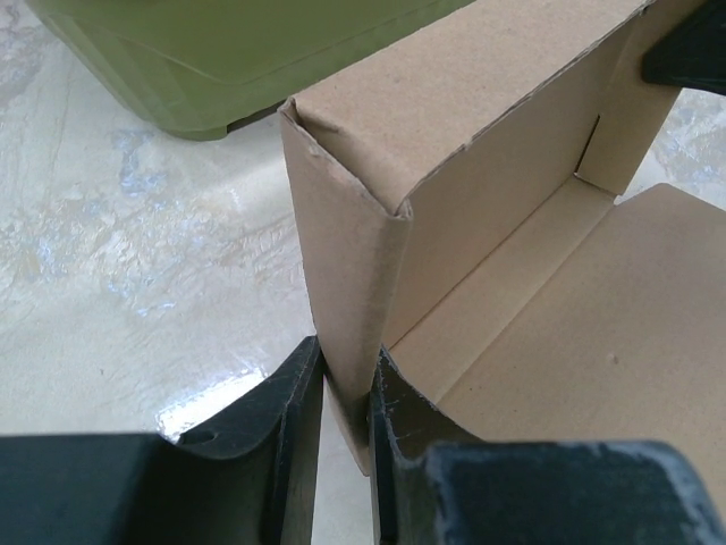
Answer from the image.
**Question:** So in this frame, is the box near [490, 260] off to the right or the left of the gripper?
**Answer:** right

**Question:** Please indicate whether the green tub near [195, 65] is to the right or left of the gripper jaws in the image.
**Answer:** left

